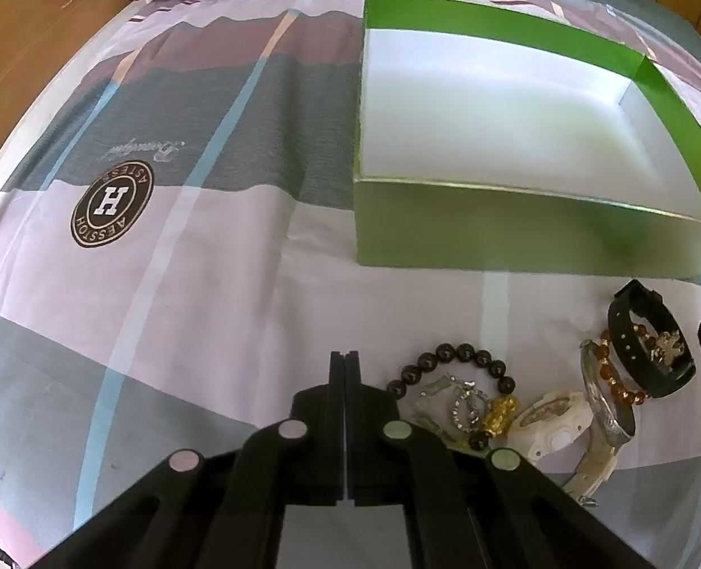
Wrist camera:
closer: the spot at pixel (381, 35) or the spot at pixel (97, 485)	The spot at pixel (97, 485).
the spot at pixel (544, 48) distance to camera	21.4 cm.
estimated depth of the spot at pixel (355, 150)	12.7 cm.
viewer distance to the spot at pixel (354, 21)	30.0 cm.
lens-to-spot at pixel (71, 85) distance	31.3 cm.
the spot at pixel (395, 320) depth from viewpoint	17.4 cm.
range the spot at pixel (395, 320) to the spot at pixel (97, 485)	20.1 cm.
